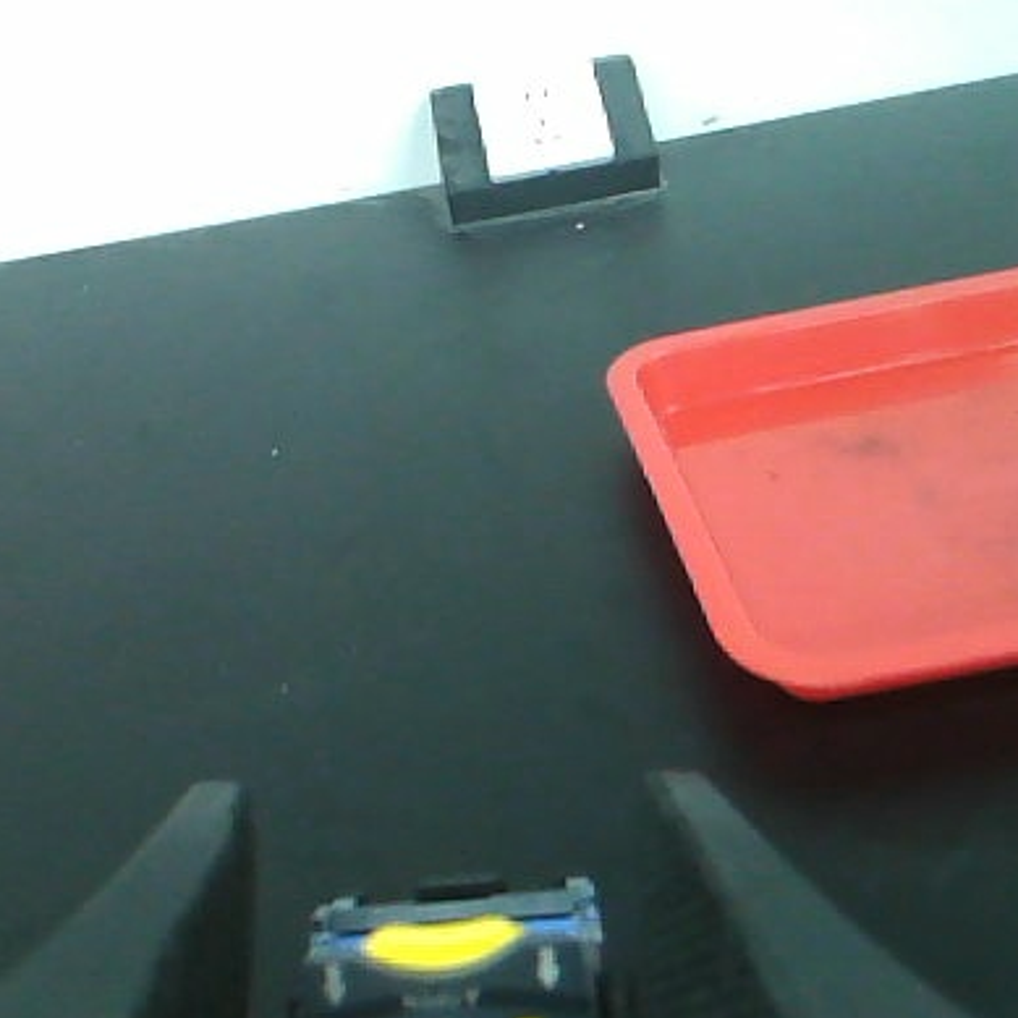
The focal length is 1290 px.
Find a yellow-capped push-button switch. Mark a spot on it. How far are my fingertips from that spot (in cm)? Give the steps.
Where the fingertips would meet: at (457, 865), depth ≈ 12.0 cm
Yellow-capped push-button switch: at (404, 946), depth ≈ 11.5 cm
Ahead = object depth − fingertip depth = 11.5 − 12.0 = -0.5 cm
Right of the fingertips ≈ -0.5 cm
Down from the fingertips ≈ 0.6 cm
Distance = √(ahead² + right² + down²) = √((-0.5)² + (-0.5)² + 0.6²) = 0.9 cm
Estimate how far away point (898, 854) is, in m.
0.409
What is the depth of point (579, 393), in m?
0.676
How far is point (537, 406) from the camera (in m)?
0.673
